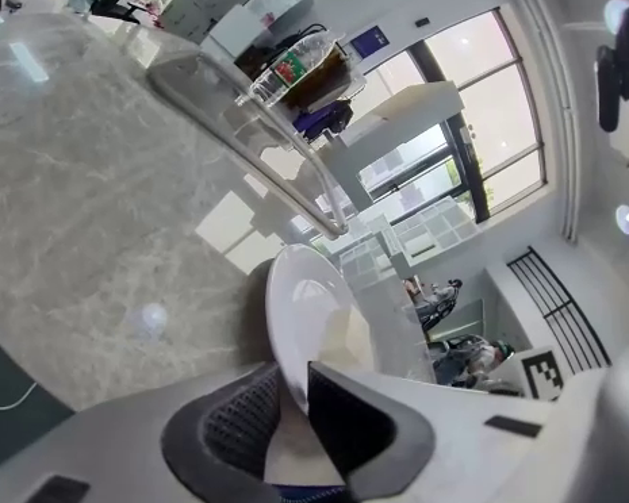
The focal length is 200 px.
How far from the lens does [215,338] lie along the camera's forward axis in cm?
8.7

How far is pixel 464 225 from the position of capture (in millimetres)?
2675

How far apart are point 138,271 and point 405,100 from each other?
2305 millimetres

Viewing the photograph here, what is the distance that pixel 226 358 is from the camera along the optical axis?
0.086 m

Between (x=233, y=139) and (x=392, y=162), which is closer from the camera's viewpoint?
(x=233, y=139)

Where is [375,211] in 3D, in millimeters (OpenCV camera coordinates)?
(1155, -755, 3798)

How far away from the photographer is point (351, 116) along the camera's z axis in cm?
243.6

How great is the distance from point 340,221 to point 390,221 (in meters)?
3.823

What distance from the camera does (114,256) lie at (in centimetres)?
6.2

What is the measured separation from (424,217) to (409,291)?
142.4 centimetres

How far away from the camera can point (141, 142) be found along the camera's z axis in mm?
94

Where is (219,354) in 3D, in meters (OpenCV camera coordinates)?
(-0.044, 0.050, 0.084)

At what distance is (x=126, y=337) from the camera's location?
0.176 ft

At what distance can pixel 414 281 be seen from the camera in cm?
380.5

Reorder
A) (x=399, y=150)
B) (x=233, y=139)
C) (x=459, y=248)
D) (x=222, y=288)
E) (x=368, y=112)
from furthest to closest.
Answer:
(x=399, y=150), (x=459, y=248), (x=368, y=112), (x=233, y=139), (x=222, y=288)

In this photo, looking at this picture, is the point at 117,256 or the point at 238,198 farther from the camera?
the point at 238,198

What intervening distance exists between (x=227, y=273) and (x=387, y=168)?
3766 millimetres

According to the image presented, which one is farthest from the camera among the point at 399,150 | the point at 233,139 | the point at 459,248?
the point at 399,150

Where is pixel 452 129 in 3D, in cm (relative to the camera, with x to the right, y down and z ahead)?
(229.8, -200.1, 279.0)

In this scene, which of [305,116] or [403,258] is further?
[403,258]

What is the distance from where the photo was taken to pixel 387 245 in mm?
3010

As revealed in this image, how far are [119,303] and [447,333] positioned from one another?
23.852 ft
